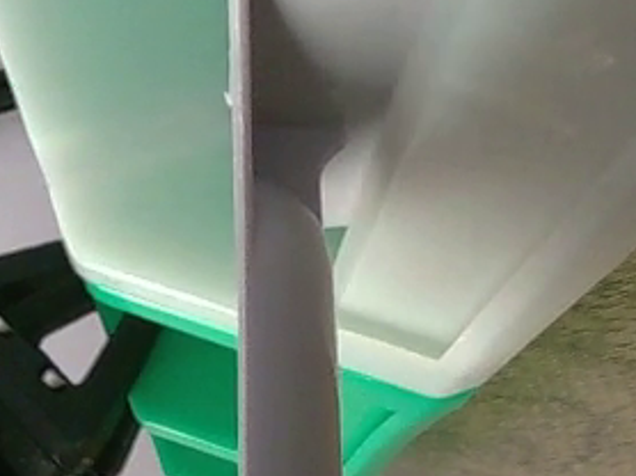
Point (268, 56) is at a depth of 9.3cm.
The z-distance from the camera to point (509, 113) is 9.1cm.
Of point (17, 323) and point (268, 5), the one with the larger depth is point (17, 323).
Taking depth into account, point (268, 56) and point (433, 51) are 1.7cm apart.
